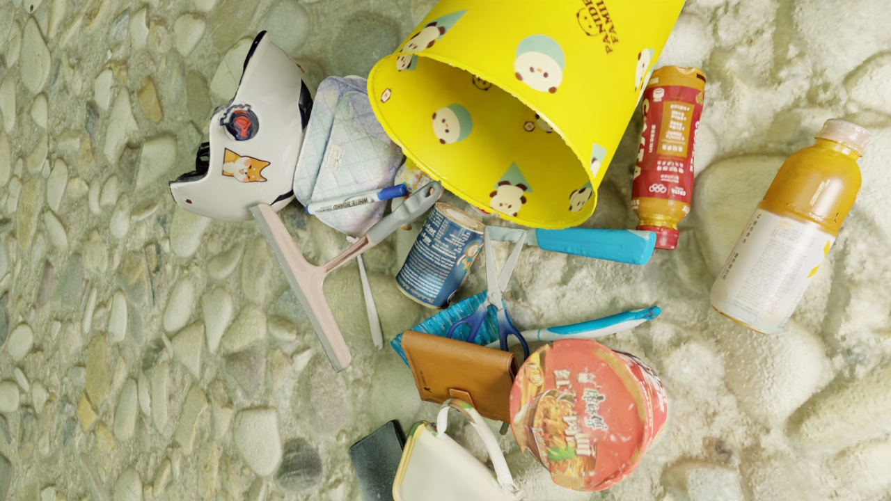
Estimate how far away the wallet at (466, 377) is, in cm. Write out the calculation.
Opposite edges: (401, 345), (516, 372)
Physical span across the line of sight: about 13.1 cm
Span in pixels = sqrt((516 - 401)^2 + (372 - 345)^2) = 118 px
Focal length: about 640 px
Distance = focal length * physical span / span in pixels = 640 * 13.1 / 118 = 71.1 cm
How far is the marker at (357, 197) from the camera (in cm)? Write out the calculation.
Opposite edges: (306, 211), (407, 189)
Physical span across the line of sight: about 13.0 cm
Span in pixels = sqrt((407 - 306)^2 + (211 - 189)^2) = 103 px
Distance = focal length * physical span / span in pixels = 640 * 13.0 / 103 = 80.8 cm
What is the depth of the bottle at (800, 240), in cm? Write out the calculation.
Opposite edges: (854, 123), (737, 322)
Physical span across the line of sight: about 20.2 cm
Span in pixels = sqrt((854 - 737)^2 + (322 - 123)^2) = 231 px
Distance = focal length * physical span / span in pixels = 640 * 20.2 / 231 = 56.0 cm
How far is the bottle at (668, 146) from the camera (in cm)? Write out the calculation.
Opposite edges: (678, 66), (656, 248)
Physical span across the line of sight: about 18.1 cm
Span in pixels = sqrt((678 - 656)^2 + (248 - 66)^2) = 183 px
Distance = focal length * physical span / span in pixels = 640 * 18.1 / 183 = 63.3 cm
